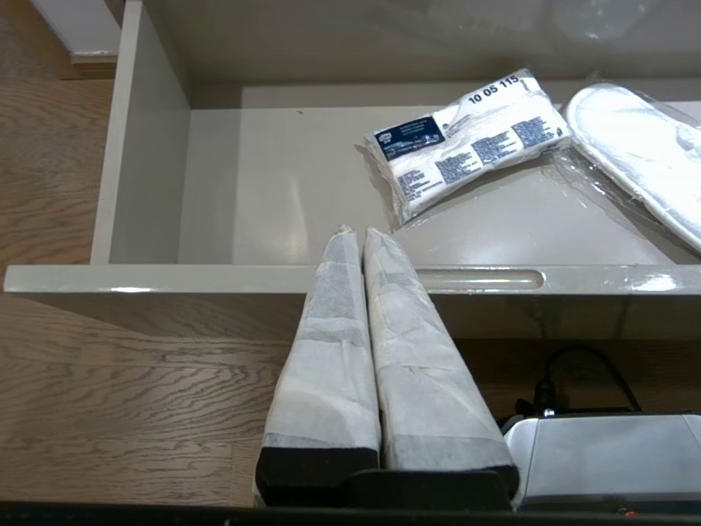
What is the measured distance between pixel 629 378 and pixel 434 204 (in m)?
0.594

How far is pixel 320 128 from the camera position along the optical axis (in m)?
0.570

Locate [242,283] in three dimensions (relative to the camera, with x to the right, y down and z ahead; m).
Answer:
(-0.069, 0.013, 0.300)

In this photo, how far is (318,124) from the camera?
57.2 cm

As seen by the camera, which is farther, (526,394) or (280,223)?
(526,394)

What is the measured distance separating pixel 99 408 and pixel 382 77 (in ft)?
2.459

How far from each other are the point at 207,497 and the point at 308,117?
652mm

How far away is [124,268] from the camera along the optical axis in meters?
0.303

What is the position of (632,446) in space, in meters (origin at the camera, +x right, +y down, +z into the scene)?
(0.350, 0.228, 0.608)

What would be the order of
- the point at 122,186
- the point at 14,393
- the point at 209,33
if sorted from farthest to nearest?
the point at 14,393
the point at 209,33
the point at 122,186

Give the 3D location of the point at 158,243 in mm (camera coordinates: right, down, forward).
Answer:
(-191, -19, 465)

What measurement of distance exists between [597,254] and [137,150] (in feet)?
1.575

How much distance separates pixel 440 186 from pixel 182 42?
1.036 ft

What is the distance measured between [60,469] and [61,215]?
19.60 inches

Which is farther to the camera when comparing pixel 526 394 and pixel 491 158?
pixel 526 394

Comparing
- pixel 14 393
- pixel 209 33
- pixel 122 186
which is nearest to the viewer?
pixel 122 186

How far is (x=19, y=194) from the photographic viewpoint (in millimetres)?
968

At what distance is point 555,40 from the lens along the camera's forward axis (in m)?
0.521

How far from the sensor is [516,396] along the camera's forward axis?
2.835 ft

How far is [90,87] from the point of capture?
1.053m

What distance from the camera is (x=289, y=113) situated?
1.888 ft

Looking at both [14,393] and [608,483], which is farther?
[14,393]

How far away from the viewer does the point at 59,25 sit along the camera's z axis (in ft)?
3.175
